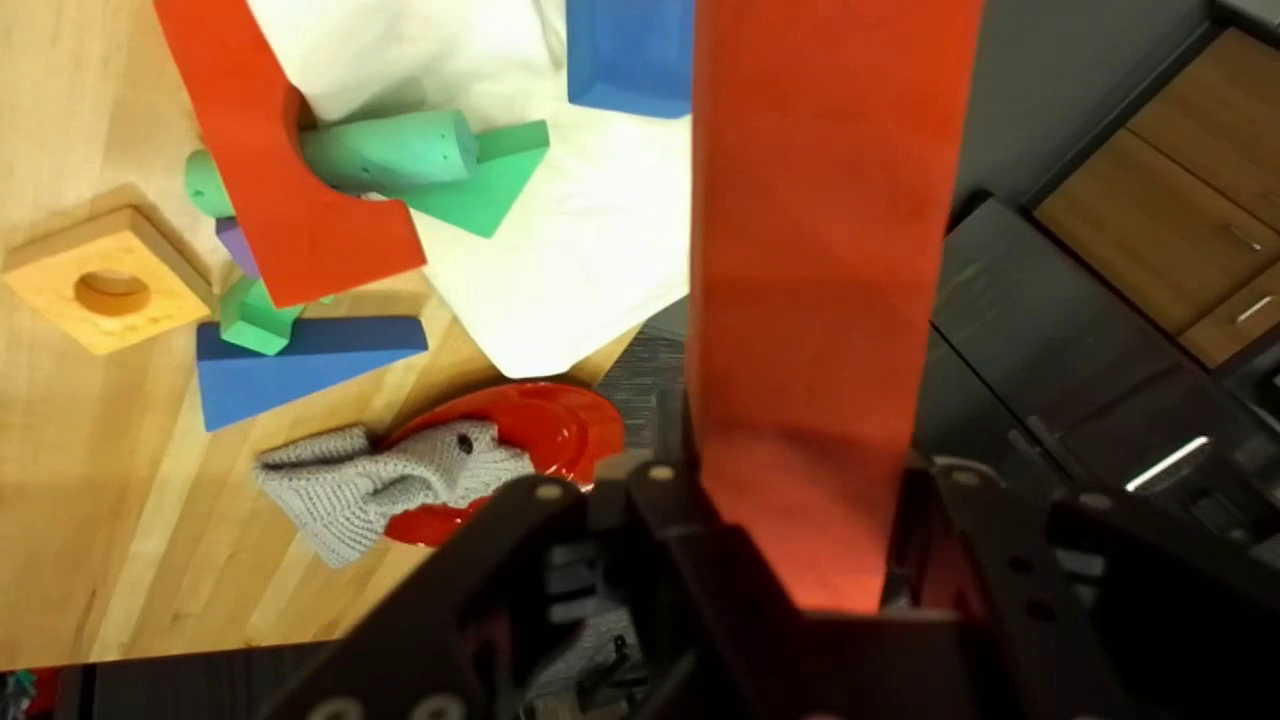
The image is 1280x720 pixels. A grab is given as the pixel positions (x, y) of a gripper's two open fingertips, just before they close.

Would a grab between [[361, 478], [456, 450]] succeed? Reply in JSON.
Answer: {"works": true}

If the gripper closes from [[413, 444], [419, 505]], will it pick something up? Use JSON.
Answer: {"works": true}

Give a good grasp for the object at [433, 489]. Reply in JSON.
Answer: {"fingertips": [[366, 474], [454, 456]]}

